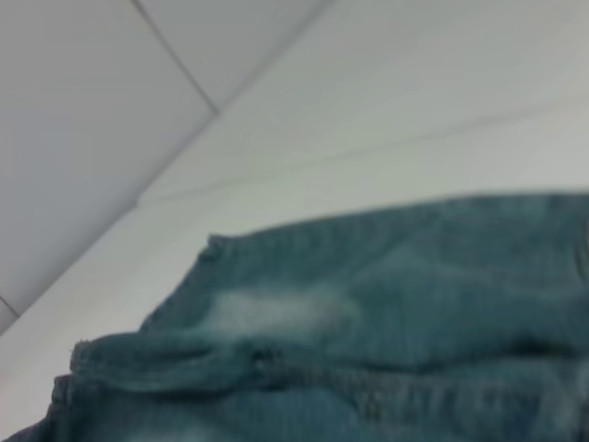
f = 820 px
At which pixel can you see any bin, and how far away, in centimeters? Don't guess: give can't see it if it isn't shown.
can't see it
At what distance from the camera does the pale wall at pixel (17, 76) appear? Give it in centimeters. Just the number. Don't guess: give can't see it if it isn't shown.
99.1
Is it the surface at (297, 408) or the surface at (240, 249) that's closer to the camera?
surface at (297, 408)
